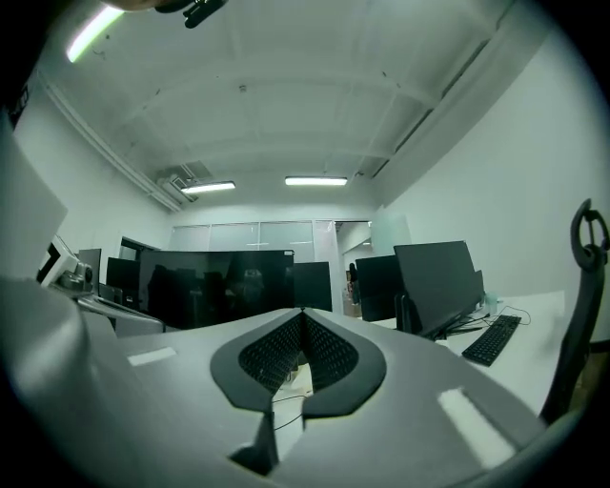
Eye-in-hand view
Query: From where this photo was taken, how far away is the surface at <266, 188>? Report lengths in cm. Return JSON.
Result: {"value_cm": 319.6}
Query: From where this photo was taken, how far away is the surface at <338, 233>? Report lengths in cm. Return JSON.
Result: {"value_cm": 317.4}
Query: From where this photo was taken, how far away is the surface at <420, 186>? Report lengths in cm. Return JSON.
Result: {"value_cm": 194.7}
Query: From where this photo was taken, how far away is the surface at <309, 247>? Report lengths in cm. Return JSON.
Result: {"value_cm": 292.8}
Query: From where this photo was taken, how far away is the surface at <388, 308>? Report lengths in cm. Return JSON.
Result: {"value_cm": 68.9}
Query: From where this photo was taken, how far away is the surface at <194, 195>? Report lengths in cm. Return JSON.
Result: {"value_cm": 296.2}
